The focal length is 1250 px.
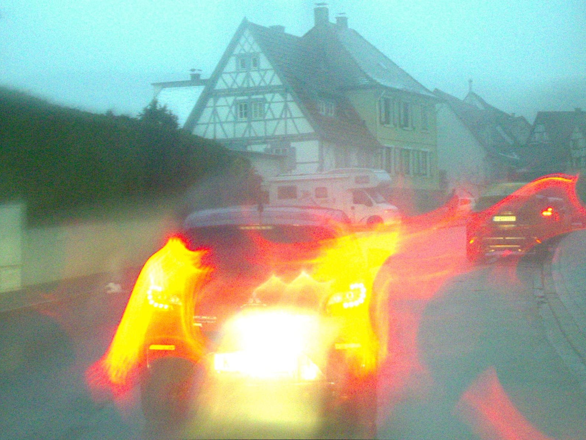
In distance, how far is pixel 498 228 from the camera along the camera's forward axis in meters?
29.2

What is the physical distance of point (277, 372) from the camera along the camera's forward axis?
768 centimetres

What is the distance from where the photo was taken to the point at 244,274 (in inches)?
307

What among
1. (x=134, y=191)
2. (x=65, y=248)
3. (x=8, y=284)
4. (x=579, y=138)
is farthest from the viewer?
(x=579, y=138)

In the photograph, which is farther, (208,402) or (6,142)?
(6,142)

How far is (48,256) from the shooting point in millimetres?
22012

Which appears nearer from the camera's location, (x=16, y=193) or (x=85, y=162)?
(x=16, y=193)

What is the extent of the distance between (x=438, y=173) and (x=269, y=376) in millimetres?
71038

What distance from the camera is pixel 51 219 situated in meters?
23.1

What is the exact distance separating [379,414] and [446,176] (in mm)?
71954

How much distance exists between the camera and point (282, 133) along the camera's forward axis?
6470 cm

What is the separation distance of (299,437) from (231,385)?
1.72 ft

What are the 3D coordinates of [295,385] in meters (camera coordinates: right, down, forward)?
(0.01, 1.01, 7.70)

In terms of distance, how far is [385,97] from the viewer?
7052 centimetres

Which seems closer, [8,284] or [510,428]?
[510,428]

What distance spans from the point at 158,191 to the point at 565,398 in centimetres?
1855

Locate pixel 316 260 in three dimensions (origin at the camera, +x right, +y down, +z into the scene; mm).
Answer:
(148, 250, 7755)

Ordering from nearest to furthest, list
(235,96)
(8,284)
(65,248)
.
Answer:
(8,284) < (65,248) < (235,96)

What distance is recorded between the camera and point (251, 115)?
6553 centimetres

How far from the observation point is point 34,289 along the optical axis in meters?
20.9

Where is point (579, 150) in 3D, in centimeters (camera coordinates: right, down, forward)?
(1216, -292, 5341)

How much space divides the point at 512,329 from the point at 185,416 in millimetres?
7838

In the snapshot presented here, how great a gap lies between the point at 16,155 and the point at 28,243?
1436 millimetres
